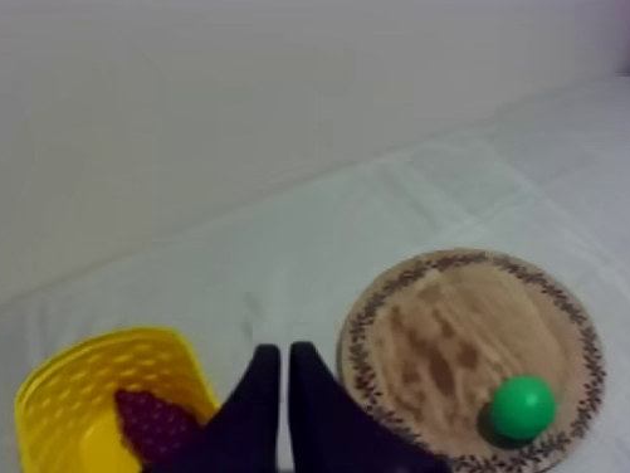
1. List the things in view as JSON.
["yellow basket", "dark purple bumpy object", "round wooden board", "green rounded object", "black gripper fingers"]
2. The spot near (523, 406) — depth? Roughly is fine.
Approximately 16 in
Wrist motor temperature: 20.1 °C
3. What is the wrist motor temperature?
The wrist motor temperature is 20.1 °C.
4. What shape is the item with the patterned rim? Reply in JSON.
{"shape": "round"}
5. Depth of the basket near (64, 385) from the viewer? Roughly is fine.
Approximately 16 in
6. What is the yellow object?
A plastic basket
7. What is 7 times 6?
42
